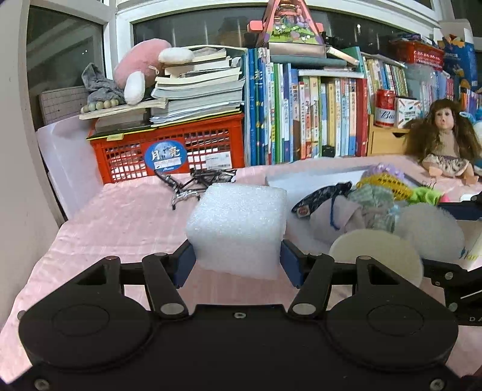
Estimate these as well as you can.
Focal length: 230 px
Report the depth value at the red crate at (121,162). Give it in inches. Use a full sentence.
The distance between the lens and the red crate at (121,162) is 19.9 inches.
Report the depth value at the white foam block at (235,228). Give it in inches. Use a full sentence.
The distance between the lens and the white foam block at (235,228) is 5.3 inches.
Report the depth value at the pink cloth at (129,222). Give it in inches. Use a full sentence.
The distance between the lens and the pink cloth at (129,222) is 14.3 inches.
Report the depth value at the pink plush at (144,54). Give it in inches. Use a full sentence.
The distance between the lens and the pink plush at (144,54) is 16.0 inches.
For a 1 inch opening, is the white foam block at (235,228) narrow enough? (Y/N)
N.
